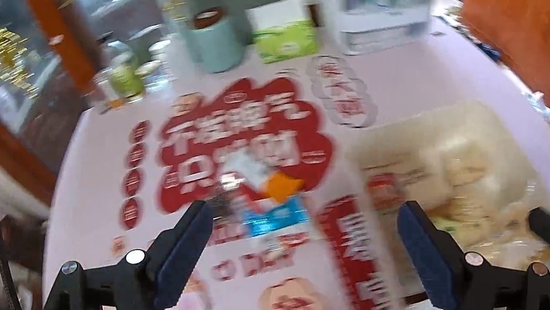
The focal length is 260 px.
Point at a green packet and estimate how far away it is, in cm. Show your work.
Pixel: (290, 40)
Edges: (255, 47), (315, 35)
Size in pixels = √((315 − 255)² + (47 − 35)²) = 61 px
Physical size ≈ 13.4 cm
Depth = focal length × physical size ÷ size in pixels = 260 × 13.4 ÷ 61 = 57.1 cm
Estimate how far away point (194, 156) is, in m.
0.44
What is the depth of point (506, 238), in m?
0.22
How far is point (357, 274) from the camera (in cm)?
29.0
